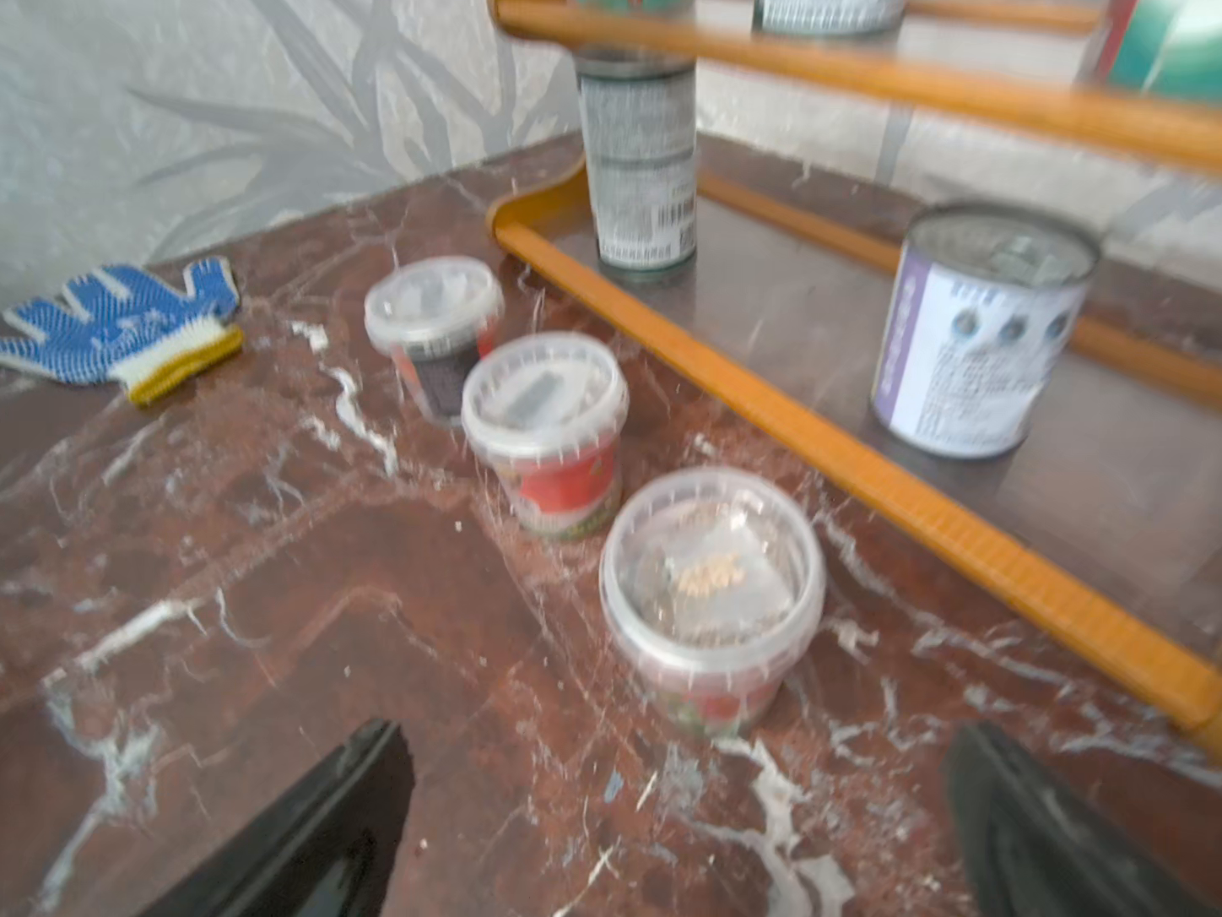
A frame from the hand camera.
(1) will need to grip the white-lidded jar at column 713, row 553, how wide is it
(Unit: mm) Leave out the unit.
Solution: 68
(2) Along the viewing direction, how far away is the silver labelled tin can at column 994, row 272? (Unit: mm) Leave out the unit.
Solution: 218
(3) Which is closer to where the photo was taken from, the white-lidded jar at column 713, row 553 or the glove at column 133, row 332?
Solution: white-lidded jar
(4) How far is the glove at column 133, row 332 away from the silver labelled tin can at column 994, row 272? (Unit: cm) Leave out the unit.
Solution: 53.8
